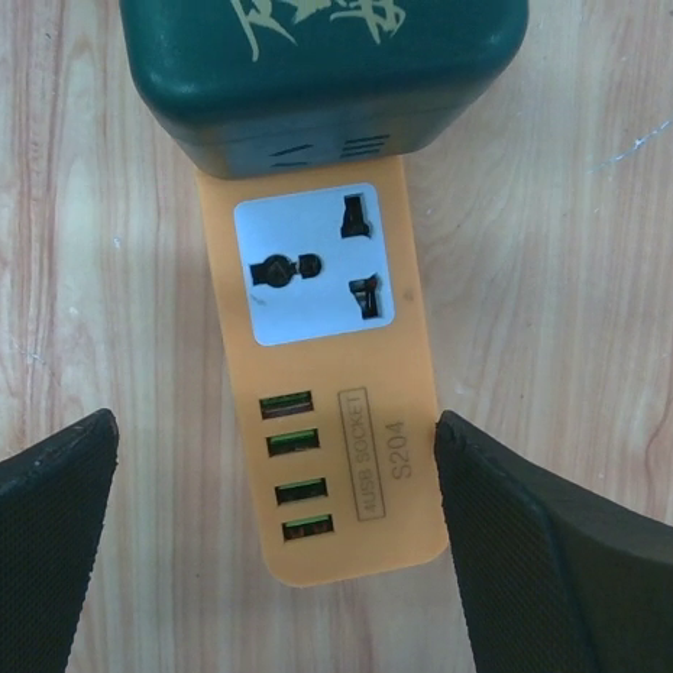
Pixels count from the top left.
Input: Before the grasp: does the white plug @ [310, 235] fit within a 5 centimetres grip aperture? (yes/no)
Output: Yes
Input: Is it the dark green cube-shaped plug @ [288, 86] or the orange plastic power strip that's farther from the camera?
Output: The orange plastic power strip
